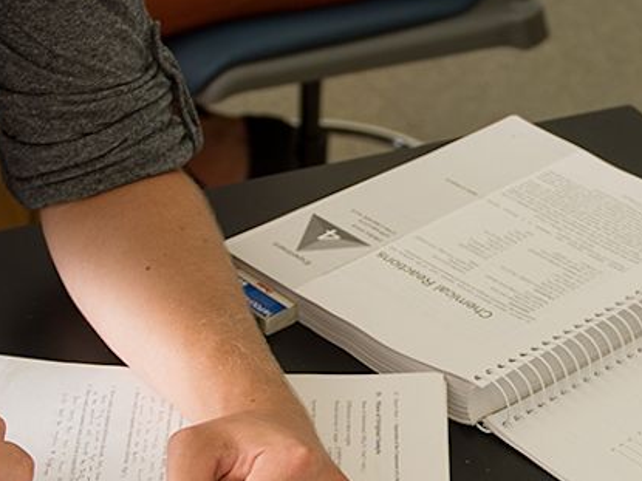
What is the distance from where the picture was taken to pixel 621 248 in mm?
1312

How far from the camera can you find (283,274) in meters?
1.28

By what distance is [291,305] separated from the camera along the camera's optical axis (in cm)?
125

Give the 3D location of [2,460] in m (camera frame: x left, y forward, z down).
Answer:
(0.15, 1.03, 0.11)

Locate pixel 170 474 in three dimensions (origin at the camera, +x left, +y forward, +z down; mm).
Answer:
(73, 1037, 115)

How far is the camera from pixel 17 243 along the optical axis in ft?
4.30

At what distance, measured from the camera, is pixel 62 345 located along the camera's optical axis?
48.1 inches

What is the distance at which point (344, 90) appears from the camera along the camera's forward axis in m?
3.22

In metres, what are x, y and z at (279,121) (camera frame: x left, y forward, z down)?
(0.05, 2.68, -0.15)

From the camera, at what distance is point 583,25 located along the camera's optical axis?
342 centimetres

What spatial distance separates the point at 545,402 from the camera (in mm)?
1186

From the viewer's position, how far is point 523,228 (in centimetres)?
133
